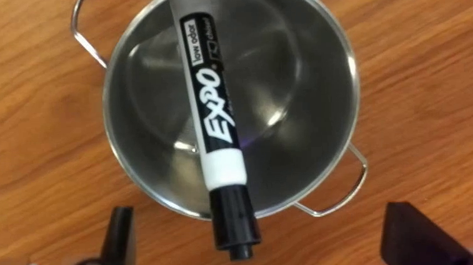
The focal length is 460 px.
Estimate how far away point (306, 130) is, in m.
0.198
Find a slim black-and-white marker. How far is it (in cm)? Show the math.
Pixel: (238, 236)
Opposite edges: (194, 128), (234, 119)
Apparent size = √((234 − 194)² + (128 − 119)²) = 41 px
Physical size ≈ 1.5 cm
Depth = focal length × physical size / apparent size = 460 × 1.5 / 41 = 16.8 cm
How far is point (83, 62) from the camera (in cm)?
22.0
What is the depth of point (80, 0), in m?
0.208
